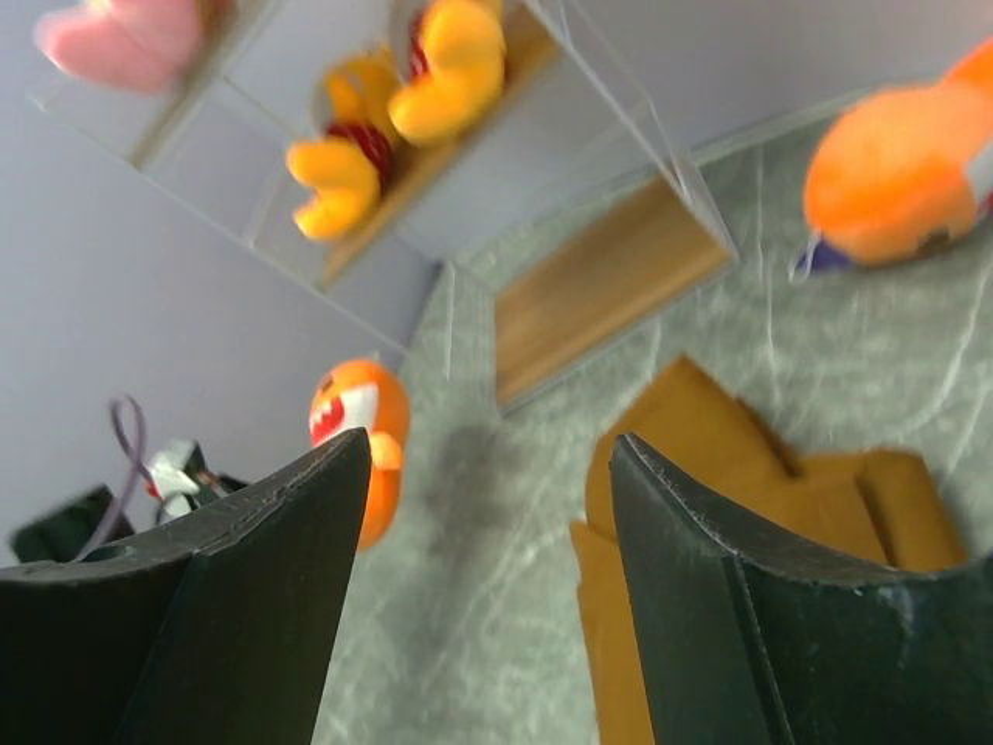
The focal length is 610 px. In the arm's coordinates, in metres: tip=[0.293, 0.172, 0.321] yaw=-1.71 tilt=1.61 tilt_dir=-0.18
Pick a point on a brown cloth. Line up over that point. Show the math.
Brown cloth: pixel (871, 505)
Where the gripper would land: (920, 704)
Error right in the picture ≈ 0.025 m (as if seen from straight overhead; perspective puts the point's pixel left of the landing spot)
Error up in the picture ≈ 0.085 m
Picture right, in the arm's axes = (cos(yaw), sin(yaw)) = (cos(-1.71), sin(-1.71)) = (-0.139, -0.990)
Picture up, in the arm's axes = (-sin(yaw), cos(yaw)) = (0.990, -0.139)
Move = error right * picture right + error up * picture up = 0.025 * (-0.139, -0.990) + 0.085 * (0.990, -0.139) = (0.081, -0.037) m
Target = tip + move = (0.293, 0.172) + (0.081, -0.037) = (0.374, 0.135) m
Distance to move = sqrt(0.081^2 + (-0.037)^2) = 0.089 m
Lined up before the move (within 0.02 m)? 0.089 >= 0.02, so no
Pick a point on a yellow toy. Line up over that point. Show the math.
Yellow toy: pixel (456, 34)
Where the gripper would land: (920, 704)
Error right in the picture ≈ -0.032 m
Error up in the picture ≈ 0.333 m
Picture right, in the arm's axes = (cos(yaw), sin(yaw)) = (cos(-1.71), sin(-1.71)) = (-0.139, -0.990)
Picture up, in the arm's axes = (-sin(yaw), cos(yaw)) = (0.990, -0.139)
Move = error right * picture right + error up * picture up = -0.032 * (-0.139, -0.990) + 0.333 * (0.990, -0.139) = (0.334, -0.015) m
Target = tip + move = (0.293, 0.172) + (0.334, -0.015) = (0.627, 0.157) m
Distance to move = sqrt(0.334^2 + (-0.015)^2) = 0.334 m
Lined up before the move (within 0.02 m)? 0.334 >= 0.02, so no
